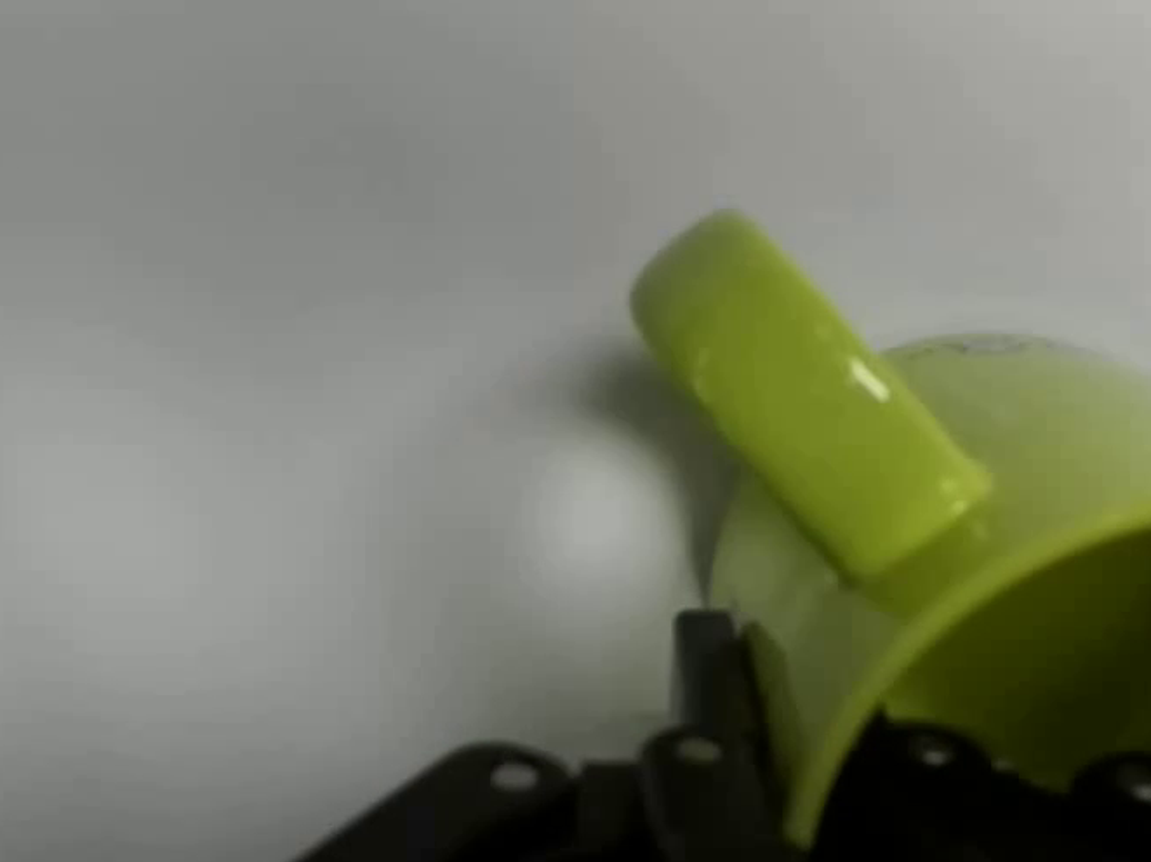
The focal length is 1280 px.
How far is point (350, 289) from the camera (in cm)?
21.4
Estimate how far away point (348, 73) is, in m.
0.20
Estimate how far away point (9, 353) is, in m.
0.23
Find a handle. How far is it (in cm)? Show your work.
Position in the image: (807, 400)
Edges: (735, 449), (860, 341)
Apparent span = √((860 − 735)² + (449 − 341)²) = 165 px
Real span ≈ 1.9 cm
Depth = focal length × real span / apparent span = 1280 × 1.9 / 165 = 14.7 cm
